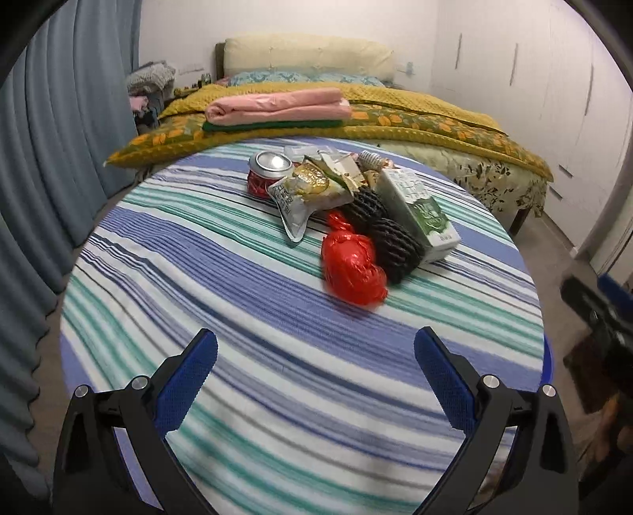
What is the depth value of pixel <302, 223>? (Unit: m) 0.262
Distance between pixel <221, 384> and pixel <344, 232> please
(Unit: m) 0.173
How far is pixel <221, 384> from where the picture was taken? (Unit: m) 0.149
Checking: how far is pixel <444, 145> from my camera right now? (Unit: m) 0.631
What depth would a depth sensor at the camera report for pixel <210, 286>? (Unit: m) 0.212
What is the distance between the camera and pixel <282, 334>? (Unit: m) 0.184
Which has the lower depth value, pixel <394, 327> or pixel <344, 232>? pixel <394, 327>
Straight-line distance, pixel <444, 145> to pixel <210, 286>? (Unit: m) 0.758
